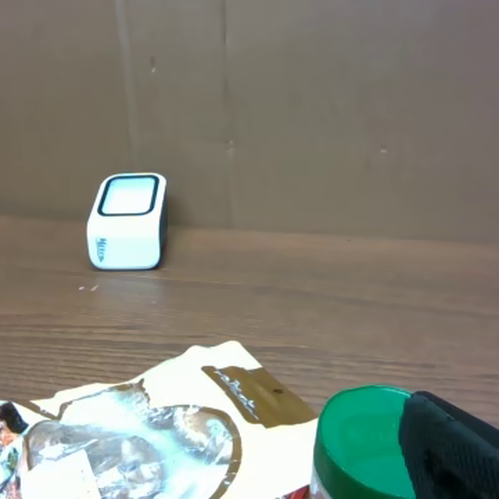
move needed by the fingertips to reach the green-lidded jar, gripper frame
I need it in m. Leave out the unit. Count right and up and forward as positive.
0.084, -0.096, 0.076

